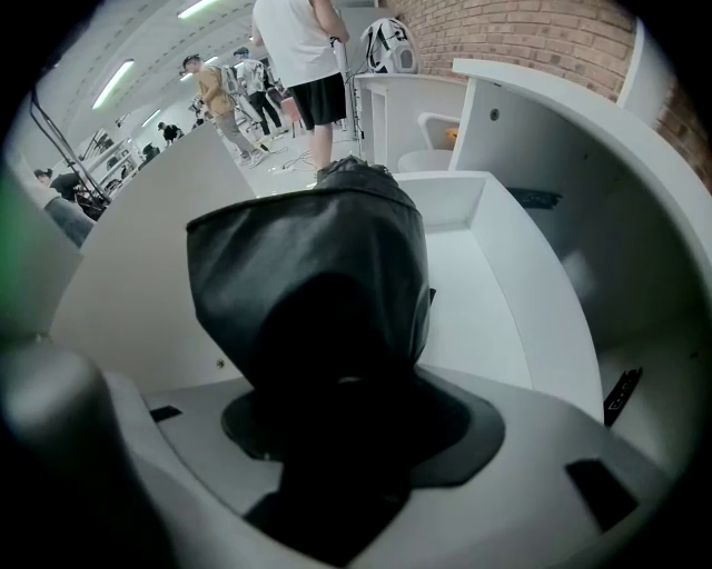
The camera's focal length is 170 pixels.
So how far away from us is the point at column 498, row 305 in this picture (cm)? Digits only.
17.0
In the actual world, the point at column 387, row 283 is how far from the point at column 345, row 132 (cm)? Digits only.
250.5
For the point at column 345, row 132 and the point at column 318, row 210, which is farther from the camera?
point at column 345, row 132
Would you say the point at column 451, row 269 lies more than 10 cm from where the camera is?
Yes.
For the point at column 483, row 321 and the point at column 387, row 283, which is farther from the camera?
point at column 483, row 321
